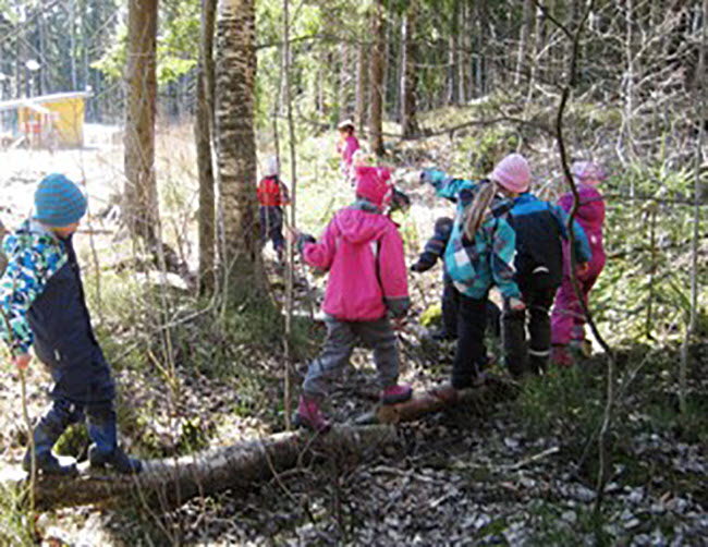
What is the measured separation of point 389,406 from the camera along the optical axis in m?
4.92

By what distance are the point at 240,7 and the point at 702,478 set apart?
5183 millimetres

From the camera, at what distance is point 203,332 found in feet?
20.1

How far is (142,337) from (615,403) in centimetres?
384

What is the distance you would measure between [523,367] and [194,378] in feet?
8.68

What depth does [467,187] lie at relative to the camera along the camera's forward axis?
5.29m

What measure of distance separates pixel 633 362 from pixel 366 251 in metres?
2.38

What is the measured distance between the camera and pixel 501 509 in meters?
3.81

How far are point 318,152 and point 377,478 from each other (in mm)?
15346

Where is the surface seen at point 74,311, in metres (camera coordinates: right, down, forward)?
(-1.54, 0.21, 3.79)

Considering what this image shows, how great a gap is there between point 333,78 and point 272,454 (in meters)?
25.3

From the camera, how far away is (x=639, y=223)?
20.9 feet

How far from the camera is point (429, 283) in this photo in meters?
8.47

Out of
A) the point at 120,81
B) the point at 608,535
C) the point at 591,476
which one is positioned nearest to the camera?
the point at 608,535

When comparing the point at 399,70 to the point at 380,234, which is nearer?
the point at 380,234

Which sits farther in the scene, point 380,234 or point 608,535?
point 380,234

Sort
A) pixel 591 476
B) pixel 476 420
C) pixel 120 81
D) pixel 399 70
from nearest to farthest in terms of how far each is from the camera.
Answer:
pixel 591 476
pixel 476 420
pixel 120 81
pixel 399 70

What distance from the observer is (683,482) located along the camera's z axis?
3.89 m

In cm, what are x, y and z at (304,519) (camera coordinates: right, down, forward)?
(-29, 143, 402)

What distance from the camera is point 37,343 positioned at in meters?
3.80

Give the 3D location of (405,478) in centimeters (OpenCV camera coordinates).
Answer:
(33, 129, 434)

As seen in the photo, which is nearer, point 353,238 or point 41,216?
point 41,216

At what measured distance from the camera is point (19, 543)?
3469mm
